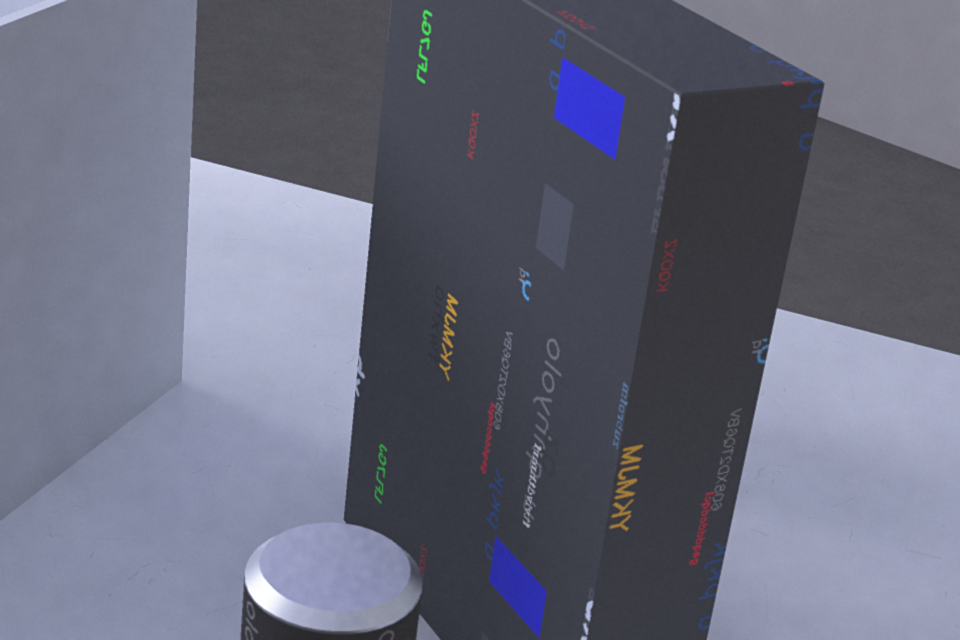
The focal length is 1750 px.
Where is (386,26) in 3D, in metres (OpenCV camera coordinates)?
(-0.203, -0.638, 3.807)

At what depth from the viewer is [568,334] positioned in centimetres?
59.3

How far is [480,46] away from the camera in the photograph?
2.027 ft

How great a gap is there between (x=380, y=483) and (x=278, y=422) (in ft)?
0.407

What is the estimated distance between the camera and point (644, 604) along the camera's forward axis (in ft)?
2.024

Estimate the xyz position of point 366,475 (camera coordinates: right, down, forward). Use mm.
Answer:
(-49, 67, 752)

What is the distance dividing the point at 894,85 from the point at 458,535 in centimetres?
294.9

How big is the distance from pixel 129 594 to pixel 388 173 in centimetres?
20.2

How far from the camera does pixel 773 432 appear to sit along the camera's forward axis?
89.6 centimetres

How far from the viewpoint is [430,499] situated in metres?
0.701

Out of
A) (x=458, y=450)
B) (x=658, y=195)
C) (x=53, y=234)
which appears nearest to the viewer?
(x=658, y=195)

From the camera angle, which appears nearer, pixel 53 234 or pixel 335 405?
pixel 53 234

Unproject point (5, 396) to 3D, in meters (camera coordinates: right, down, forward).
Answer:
(-0.197, 0.032, 0.728)

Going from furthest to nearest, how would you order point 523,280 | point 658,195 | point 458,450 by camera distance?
point 458,450 > point 523,280 > point 658,195

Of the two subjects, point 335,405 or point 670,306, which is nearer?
point 670,306

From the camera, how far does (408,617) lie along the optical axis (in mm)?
513

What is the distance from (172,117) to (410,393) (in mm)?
188

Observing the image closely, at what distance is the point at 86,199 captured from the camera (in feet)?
2.445

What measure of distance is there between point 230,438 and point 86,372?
81mm

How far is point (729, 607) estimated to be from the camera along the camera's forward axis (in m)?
0.755

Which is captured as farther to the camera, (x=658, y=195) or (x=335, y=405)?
(x=335, y=405)

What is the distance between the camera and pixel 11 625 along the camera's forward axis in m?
0.690

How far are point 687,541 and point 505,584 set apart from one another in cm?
7.9
